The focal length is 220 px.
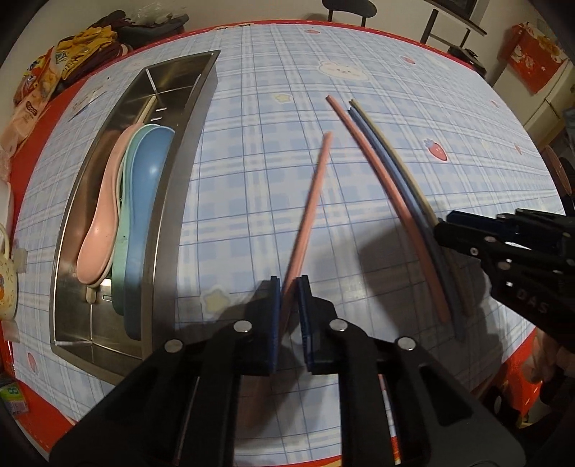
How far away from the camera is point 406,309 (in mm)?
126

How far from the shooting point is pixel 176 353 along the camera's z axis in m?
0.06

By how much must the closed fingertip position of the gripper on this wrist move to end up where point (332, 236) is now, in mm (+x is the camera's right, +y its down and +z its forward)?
(30, -31, 11)

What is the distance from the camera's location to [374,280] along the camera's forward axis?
132 millimetres

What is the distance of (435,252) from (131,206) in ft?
0.70

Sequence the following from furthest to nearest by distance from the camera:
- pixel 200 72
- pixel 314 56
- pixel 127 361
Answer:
pixel 314 56 > pixel 200 72 > pixel 127 361

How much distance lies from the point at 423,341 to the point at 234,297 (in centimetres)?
13.1

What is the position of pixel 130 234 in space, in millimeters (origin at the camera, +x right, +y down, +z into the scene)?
(-97, 2, 112)

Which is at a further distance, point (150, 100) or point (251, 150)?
point (150, 100)

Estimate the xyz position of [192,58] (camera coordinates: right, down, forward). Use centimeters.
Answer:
(-9.9, -18.0, 16.3)

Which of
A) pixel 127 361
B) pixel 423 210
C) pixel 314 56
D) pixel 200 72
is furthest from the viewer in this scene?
pixel 314 56

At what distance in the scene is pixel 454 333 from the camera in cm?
11.8

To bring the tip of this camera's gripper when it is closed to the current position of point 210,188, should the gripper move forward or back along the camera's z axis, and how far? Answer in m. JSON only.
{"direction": "forward", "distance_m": 0.020}

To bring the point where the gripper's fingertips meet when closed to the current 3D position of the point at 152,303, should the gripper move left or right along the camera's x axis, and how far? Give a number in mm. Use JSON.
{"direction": "left", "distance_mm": 62}

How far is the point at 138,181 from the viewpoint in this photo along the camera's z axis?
0.396ft

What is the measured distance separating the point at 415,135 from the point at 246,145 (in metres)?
0.17

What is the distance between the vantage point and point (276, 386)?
0.11 meters

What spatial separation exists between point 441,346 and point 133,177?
0.811 feet

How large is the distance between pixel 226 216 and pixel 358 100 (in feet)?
0.59

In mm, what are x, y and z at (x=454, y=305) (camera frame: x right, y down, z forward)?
(126, 57, 125)

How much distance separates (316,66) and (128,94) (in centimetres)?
22.1

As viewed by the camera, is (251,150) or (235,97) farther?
(235,97)

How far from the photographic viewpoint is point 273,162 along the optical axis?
0.526 feet

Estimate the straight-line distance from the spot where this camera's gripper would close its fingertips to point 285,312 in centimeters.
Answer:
1.5

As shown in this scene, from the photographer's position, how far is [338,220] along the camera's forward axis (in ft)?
0.48

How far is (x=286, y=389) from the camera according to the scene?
0.11 meters
